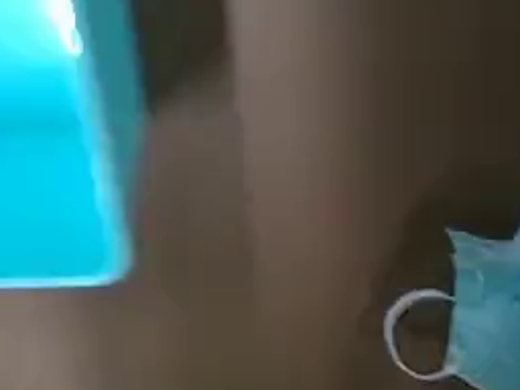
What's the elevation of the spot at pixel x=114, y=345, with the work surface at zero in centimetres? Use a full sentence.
The spot at pixel x=114, y=345 is 0.0 cm above the work surface.
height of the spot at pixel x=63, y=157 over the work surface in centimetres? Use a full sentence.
Relative to the work surface, the height of the spot at pixel x=63, y=157 is 2.5 cm.
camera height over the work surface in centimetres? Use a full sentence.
The lens's height over the work surface is 30.6 cm.
